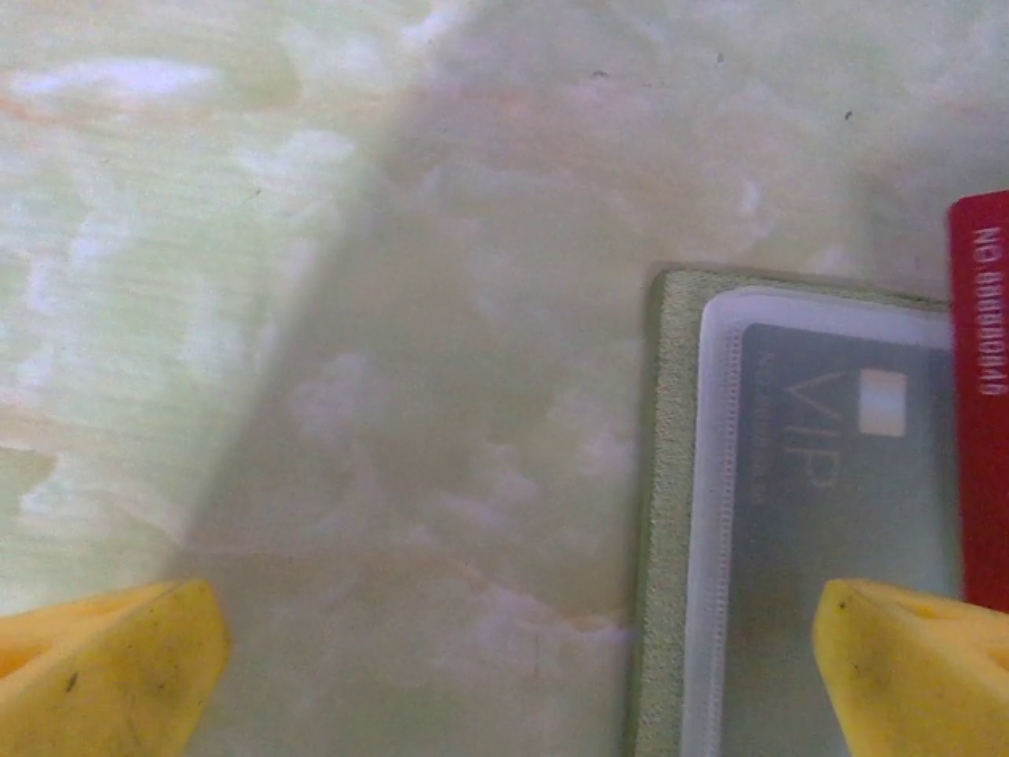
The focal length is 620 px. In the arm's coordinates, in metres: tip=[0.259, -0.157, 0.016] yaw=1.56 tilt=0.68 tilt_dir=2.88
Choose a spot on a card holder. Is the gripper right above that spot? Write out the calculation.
Card holder: at (670, 521)
Going straight down, the gripper lands at: (504, 565)
Error right in the image ≈ 0.030 m
Error up in the image ≈ 0.006 m
Image right, in the arm's axes = (cos(yaw), sin(yaw)) = (cos(1.56), sin(1.56)) = (0.011, 1.000)
Image up, in the arm's axes = (-sin(yaw), cos(yaw)) = (-1.000, 0.011)
Move = error right · image right + error up · image up = 0.030 · (0.011, 1.000) + 0.006 · (-1.000, 0.011) = (-0.006, 0.030) m
Goal = tip + move = (0.259, -0.157) + (-0.006, 0.030) = (0.253, -0.127) m
Length of the move = √((-0.006)² + 0.030²) = 0.031 m
Lined up (within 0.02 m)? 0.031 ≥ 0.02, so no
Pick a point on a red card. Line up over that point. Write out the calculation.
Red card: at (981, 395)
Going straight down, the gripper lands at: (504, 565)
Error right in the image ≈ 0.082 m
Error up in the image ≈ 0.029 m
Image right, in the arm's axes = (cos(yaw), sin(yaw)) = (cos(1.56), sin(1.56)) = (0.011, 1.000)
Image up, in the arm's axes = (-sin(yaw), cos(yaw)) = (-1.000, 0.011)
Move = error right · image right + error up · image up = 0.082 · (0.011, 1.000) + 0.029 · (-1.000, 0.011) = (-0.028, 0.082) m
Goal = tip + move = (0.259, -0.157) + (-0.028, 0.082) = (0.231, -0.075) m
Length of the move = √((-0.028)² + 0.082²) = 0.087 m
Lined up before moving (within 0.02 m)? 0.087 ≥ 0.02, so no
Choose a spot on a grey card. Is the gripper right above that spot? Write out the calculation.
Grey card: at (836, 473)
Going straight down, the gripper lands at: (504, 565)
Error right in the image ≈ 0.062 m
Error up in the image ≈ 0.015 m
Image right, in the arm's axes = (cos(yaw), sin(yaw)) = (cos(1.56), sin(1.56)) = (0.011, 1.000)
Image up, in the arm's axes = (-sin(yaw), cos(yaw)) = (-1.000, 0.011)
Move = error right · image right + error up · image up = 0.062 · (0.011, 1.000) + 0.015 · (-1.000, 0.011) = (-0.014, 0.062) m
Goal = tip + move = (0.259, -0.157) + (-0.014, 0.062) = (0.245, -0.095) m
Length of the move = √((-0.014)² + 0.062²) = 0.064 m
Lined up (within 0.02 m)? 0.064 ≥ 0.02, so no
